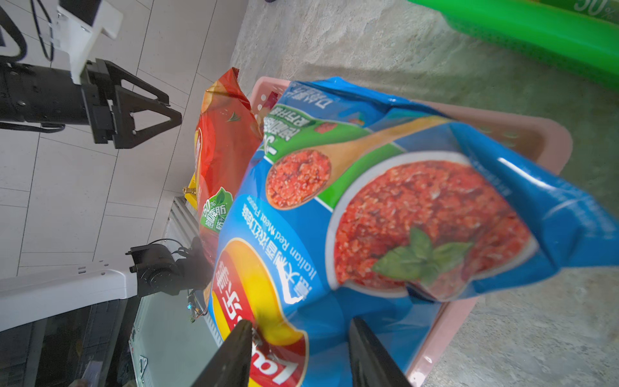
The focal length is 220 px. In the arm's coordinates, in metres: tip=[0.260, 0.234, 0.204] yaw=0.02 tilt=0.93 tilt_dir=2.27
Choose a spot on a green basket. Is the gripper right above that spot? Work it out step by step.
Green basket: pixel (532, 20)
Going straight down, the gripper lands at: (302, 327)
Gap right in the picture: about 0.104 m
Gap up in the picture: about 0.159 m
Picture right, in the arm's axes = (cos(yaw), sin(yaw)) = (cos(0.02), sin(0.02)) = (1.000, 0.020)
Picture up, in the arm's axes = (-sin(yaw), cos(yaw)) = (-0.020, 1.000)
Move = gap right * picture right + gap up * picture up = 0.104 * (1.000, 0.020) + 0.159 * (-0.020, 1.000) = (0.101, 0.161) m
New position = tip + move = (0.260, 0.234) + (0.101, 0.161) = (0.361, 0.395) m
Distance to move = sqrt(0.101^2 + 0.161^2) = 0.190 m
Lined up (within 0.02 m)? 0.190 >= 0.02, so no
